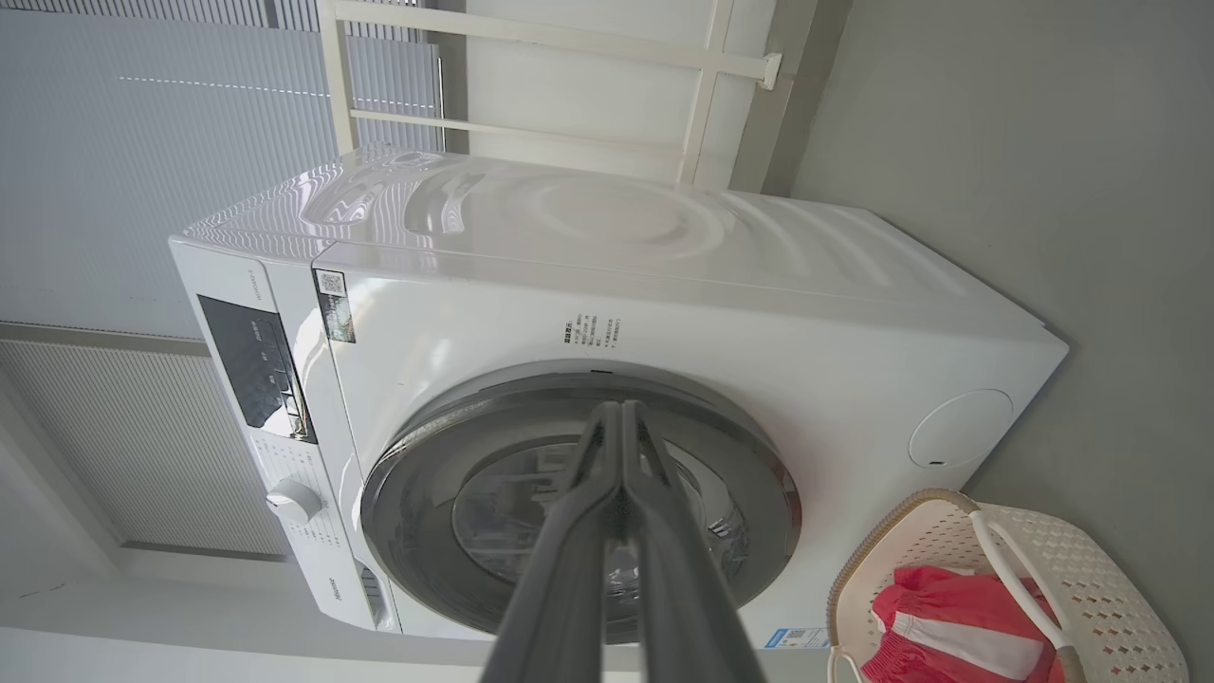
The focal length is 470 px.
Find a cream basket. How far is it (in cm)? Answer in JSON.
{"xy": [946, 529], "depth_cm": 46.6}
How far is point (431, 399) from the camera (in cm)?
44.1
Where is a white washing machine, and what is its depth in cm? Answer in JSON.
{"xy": [444, 297], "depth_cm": 38.3}
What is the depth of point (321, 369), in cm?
42.8
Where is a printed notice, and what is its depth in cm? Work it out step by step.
Location: (592, 330)
Endpoints: (564, 327), (619, 333)
Size in the image = √((619 − 564)² + (333 − 327)²) = 55 px
Real size ≈ 4.7 cm
Depth = focal length × real size / size in the image = 470 × 4.7 / 55 = 40.2 cm
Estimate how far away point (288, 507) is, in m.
0.512
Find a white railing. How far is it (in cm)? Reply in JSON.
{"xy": [709, 60], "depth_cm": 103.4}
